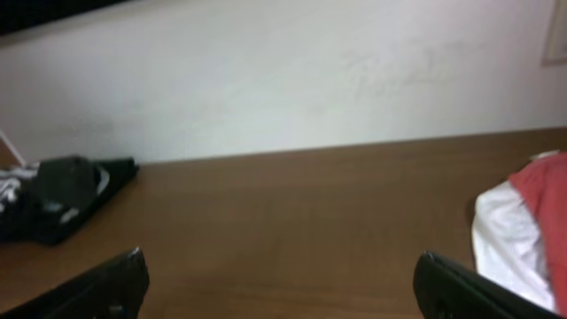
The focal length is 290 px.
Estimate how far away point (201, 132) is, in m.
0.746
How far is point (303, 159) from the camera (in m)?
0.658
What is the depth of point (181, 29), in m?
0.618
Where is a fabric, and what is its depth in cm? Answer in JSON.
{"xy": [507, 236], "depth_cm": 36.6}
